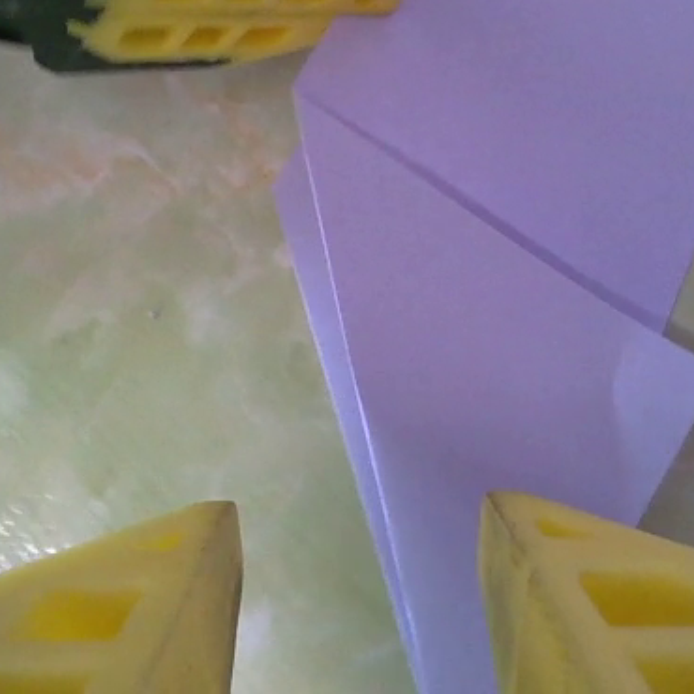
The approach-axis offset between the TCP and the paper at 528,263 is 8.0 cm.
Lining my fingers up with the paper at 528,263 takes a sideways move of 4.0 cm to the right.
